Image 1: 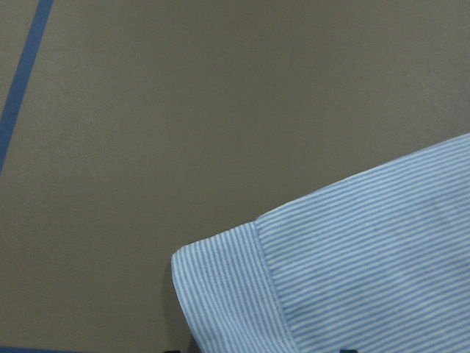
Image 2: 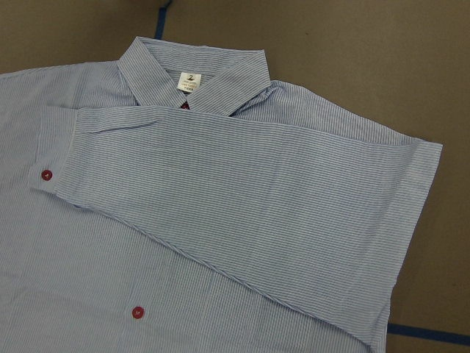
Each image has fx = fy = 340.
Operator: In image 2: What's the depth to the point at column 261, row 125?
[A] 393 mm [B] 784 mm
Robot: [A] 393 mm
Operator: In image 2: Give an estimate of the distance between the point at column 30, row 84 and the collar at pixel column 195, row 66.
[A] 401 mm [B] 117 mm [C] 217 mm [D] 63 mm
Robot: [C] 217 mm
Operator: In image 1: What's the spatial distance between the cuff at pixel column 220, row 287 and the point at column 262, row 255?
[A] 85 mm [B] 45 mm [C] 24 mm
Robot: [C] 24 mm
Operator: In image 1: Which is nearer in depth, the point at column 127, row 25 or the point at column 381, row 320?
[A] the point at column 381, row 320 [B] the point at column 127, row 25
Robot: [A] the point at column 381, row 320
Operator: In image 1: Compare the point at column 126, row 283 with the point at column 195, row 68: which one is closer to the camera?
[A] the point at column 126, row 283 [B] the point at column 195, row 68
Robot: [A] the point at column 126, row 283
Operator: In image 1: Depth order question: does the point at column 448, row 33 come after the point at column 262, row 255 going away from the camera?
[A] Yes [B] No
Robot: [A] Yes
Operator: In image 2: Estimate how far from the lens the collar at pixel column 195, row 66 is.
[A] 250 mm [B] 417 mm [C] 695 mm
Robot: [B] 417 mm
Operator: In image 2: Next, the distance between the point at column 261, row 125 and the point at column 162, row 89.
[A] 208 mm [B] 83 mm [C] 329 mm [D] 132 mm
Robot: [D] 132 mm
